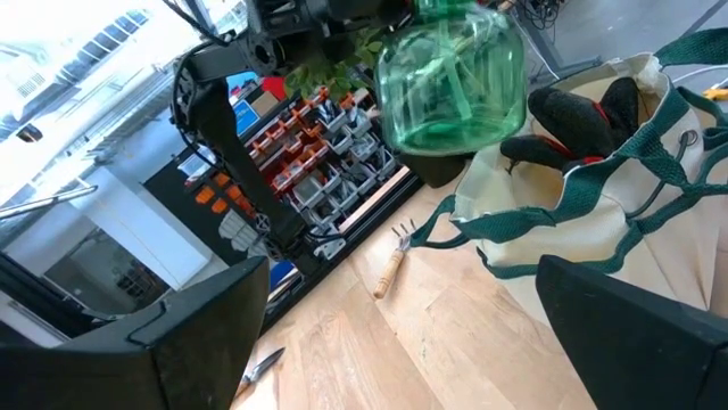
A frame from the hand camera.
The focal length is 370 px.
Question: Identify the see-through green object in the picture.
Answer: It is a translucent green plastic bottle or container.

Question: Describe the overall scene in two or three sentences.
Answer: A tilted view shows a light wooden work surface with gardening items on it, including a small hand fork and a cream canvas bag with green trim. A black robot arm reaches in from above, and dark gripper fingers frame the bottom of the view. Behind the table is a bright workshop-like room with racks of orange and grey storage bins.

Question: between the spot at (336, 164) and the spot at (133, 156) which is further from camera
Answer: the spot at (133, 156)

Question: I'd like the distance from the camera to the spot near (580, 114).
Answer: 0.27 meters

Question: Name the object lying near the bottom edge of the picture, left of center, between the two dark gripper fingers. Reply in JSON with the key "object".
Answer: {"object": "hand trowel"}

